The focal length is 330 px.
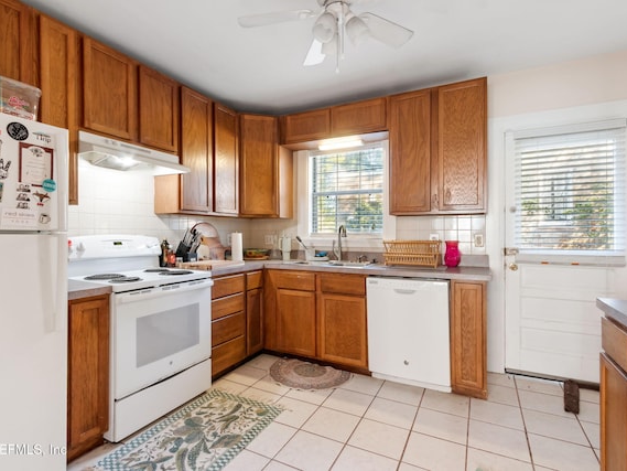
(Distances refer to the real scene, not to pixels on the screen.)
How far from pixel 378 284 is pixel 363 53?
1.70 metres

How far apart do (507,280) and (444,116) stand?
143 cm

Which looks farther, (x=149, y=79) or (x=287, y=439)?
(x=149, y=79)

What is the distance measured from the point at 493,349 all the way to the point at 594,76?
222 centimetres

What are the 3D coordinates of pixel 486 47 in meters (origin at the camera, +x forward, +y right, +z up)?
(2.39, 1.21, 1.32)

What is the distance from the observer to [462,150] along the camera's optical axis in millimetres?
2661

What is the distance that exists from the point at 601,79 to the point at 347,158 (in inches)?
79.6

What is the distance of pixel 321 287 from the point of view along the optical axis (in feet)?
9.25

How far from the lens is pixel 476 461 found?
173 cm

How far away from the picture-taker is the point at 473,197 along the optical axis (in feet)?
8.66

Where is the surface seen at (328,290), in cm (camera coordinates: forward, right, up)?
(279, 12, -46)

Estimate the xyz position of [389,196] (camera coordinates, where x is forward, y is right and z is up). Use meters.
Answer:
(3.01, 0.68, 0.35)

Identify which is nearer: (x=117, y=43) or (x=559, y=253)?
(x=117, y=43)

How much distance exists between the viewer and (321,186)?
3.59 meters

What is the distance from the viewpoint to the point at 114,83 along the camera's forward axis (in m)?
2.12

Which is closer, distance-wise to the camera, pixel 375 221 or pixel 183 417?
pixel 183 417

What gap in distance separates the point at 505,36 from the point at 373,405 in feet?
8.59

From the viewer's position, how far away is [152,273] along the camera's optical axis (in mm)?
2342

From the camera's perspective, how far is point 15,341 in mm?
1233

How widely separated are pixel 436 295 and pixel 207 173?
213 cm

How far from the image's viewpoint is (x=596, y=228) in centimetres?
256

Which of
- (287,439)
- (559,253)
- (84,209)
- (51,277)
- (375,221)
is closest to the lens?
(51,277)

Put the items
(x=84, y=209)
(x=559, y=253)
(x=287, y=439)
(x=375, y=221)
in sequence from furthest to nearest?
(x=375, y=221) → (x=559, y=253) → (x=84, y=209) → (x=287, y=439)
